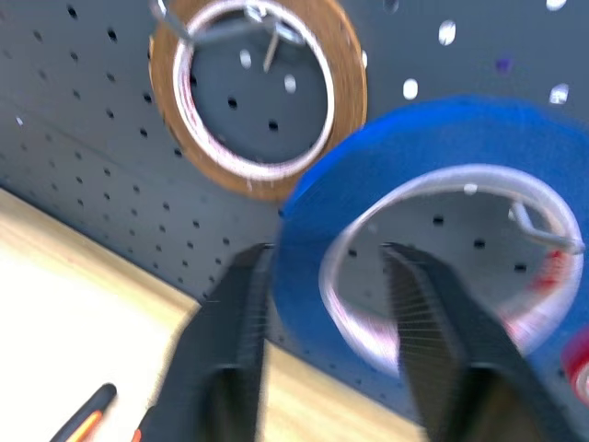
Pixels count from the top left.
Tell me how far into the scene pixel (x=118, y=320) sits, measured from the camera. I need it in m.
roughly 0.28 m
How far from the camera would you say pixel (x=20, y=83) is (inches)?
roughly 9 in
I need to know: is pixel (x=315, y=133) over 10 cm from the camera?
yes
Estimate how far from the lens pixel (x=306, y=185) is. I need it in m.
roughly 0.10 m
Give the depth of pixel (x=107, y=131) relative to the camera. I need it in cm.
roughly 23 cm
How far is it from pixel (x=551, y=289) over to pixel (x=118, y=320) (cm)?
roughly 28 cm
